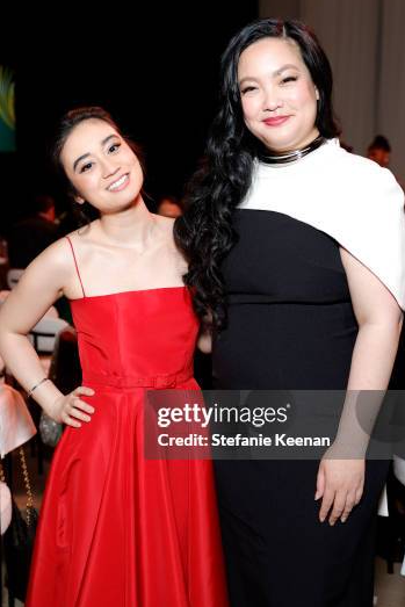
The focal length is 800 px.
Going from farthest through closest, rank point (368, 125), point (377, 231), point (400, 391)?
point (368, 125), point (400, 391), point (377, 231)

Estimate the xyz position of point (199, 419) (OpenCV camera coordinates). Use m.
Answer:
(-0.01, 0.28, 1.95)

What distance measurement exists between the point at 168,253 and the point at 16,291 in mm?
388

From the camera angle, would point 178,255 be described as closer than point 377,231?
No

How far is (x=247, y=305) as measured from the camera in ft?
5.75

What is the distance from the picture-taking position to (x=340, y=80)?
905 centimetres

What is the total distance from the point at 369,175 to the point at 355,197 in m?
0.05

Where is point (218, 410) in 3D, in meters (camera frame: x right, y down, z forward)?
(0.04, 0.25, 1.90)

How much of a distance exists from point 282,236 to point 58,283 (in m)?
0.58

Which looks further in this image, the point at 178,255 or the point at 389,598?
the point at 389,598

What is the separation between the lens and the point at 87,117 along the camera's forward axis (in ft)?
6.26

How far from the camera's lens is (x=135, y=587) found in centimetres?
183

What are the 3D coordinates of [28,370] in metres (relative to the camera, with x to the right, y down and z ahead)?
(-0.44, 0.17, 2.03)

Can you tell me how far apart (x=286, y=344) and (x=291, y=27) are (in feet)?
2.15

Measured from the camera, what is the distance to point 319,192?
64.3 inches

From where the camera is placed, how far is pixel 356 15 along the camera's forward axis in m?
8.72

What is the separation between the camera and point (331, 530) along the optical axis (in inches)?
68.7

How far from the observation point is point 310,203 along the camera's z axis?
1.65m

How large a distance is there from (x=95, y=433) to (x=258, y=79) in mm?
891

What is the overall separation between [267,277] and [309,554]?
0.62 m

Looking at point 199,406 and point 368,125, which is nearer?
point 199,406

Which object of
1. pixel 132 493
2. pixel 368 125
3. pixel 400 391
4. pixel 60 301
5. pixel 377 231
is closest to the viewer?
pixel 377 231

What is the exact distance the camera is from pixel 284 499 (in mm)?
1782
